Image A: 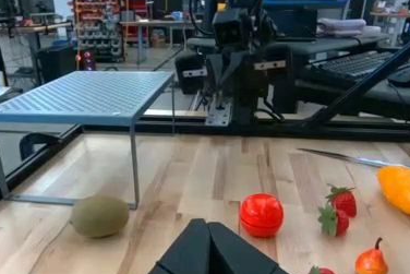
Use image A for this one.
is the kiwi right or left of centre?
left

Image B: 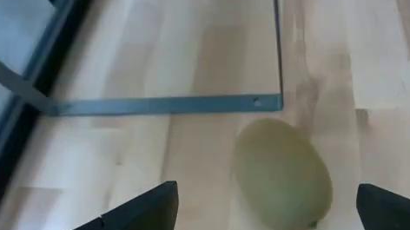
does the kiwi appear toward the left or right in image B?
right

